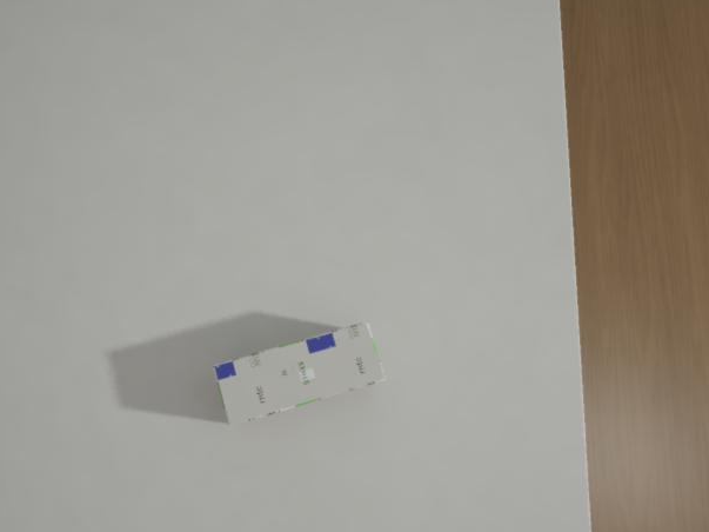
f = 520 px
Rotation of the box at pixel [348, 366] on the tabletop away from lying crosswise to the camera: 18 deg
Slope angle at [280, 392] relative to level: 0 deg
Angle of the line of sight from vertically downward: 17 deg
